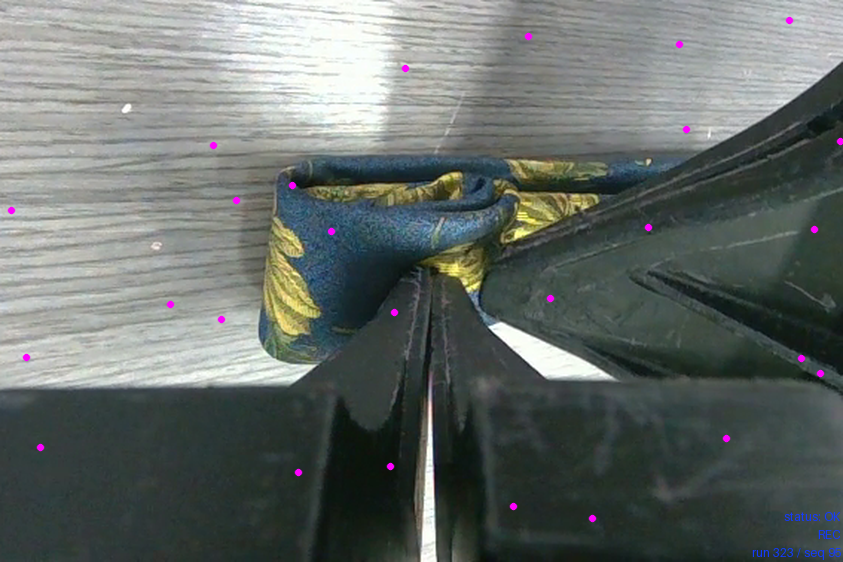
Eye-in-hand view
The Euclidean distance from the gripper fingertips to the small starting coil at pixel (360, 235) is 3 centimeters.
